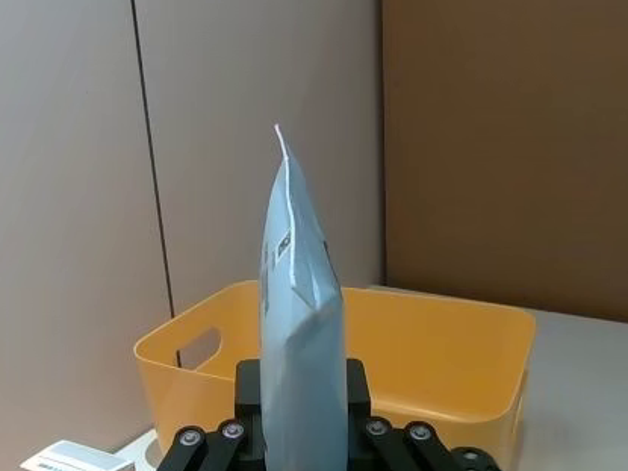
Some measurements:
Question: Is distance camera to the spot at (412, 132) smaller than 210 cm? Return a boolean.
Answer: True

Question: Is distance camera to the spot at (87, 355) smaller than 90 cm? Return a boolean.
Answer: True

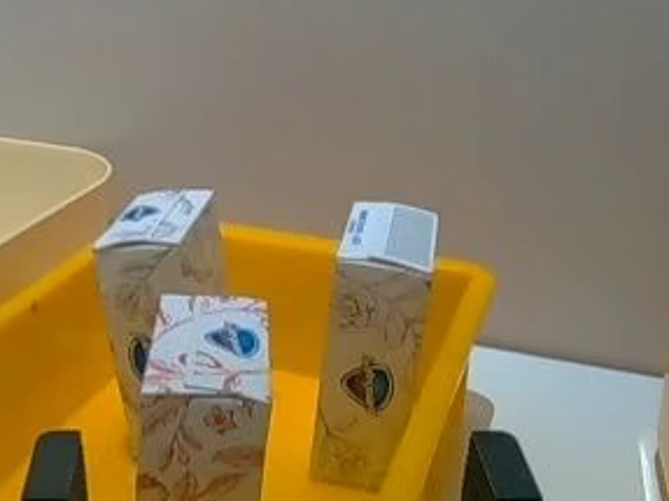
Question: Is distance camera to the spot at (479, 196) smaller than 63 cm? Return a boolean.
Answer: True

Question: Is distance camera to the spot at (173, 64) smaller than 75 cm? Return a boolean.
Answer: True

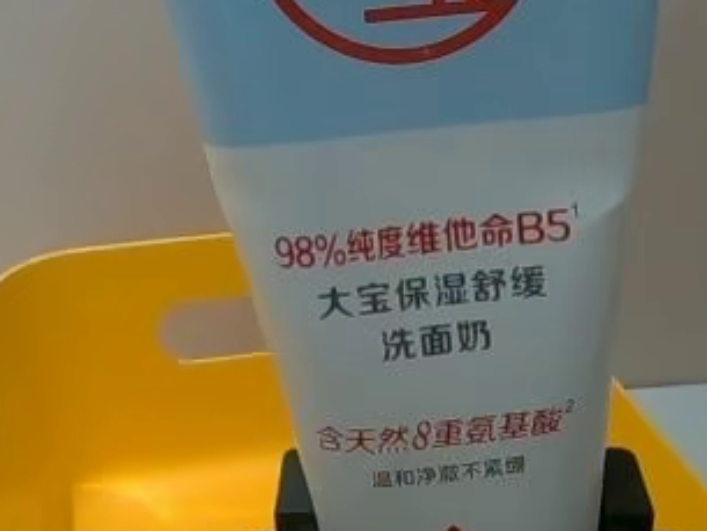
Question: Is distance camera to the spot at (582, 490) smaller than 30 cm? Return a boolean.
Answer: True

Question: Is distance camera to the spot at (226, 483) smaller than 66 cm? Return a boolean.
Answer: True

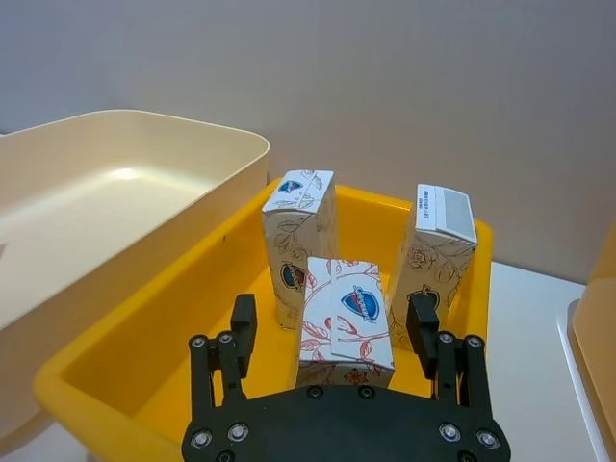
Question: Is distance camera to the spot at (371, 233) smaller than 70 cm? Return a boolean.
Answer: True

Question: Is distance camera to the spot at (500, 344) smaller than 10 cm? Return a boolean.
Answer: False

